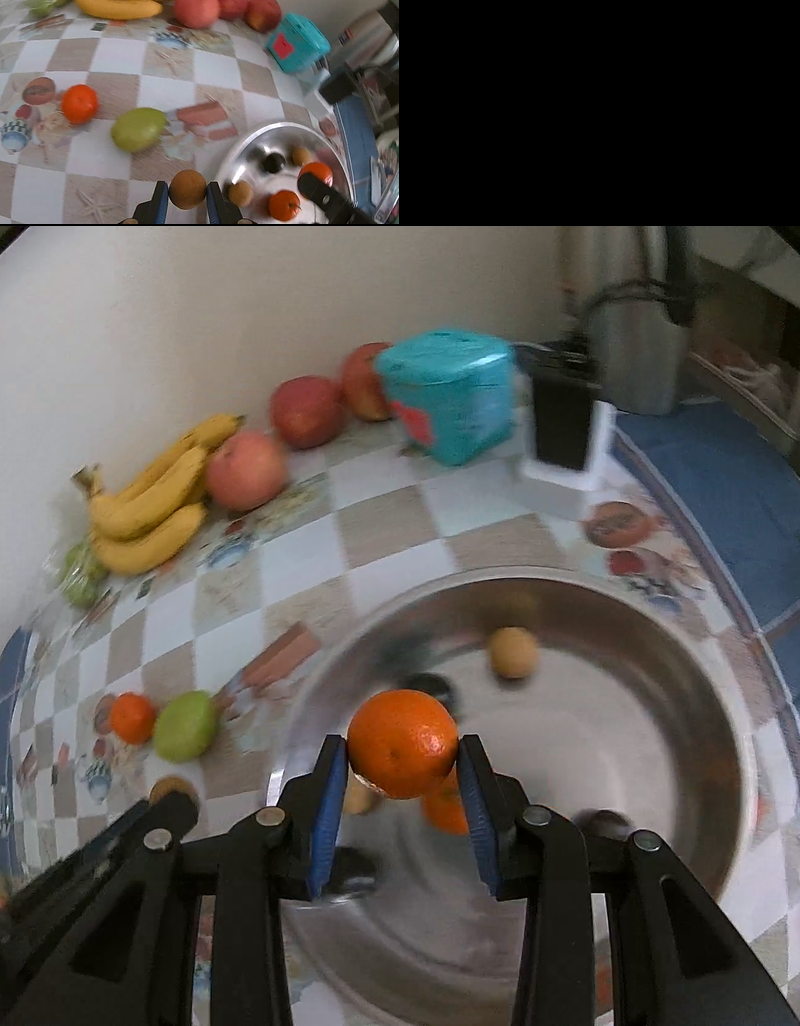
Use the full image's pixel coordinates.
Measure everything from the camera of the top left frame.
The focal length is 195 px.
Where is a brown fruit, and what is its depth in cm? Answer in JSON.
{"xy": [188, 189], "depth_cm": 11.7}
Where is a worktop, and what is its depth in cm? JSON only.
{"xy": [55, 166], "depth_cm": 16.7}
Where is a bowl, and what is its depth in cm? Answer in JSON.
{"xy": [248, 144], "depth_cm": 19.1}
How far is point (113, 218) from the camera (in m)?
0.164
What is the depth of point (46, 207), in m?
0.149
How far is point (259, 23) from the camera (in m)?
0.307
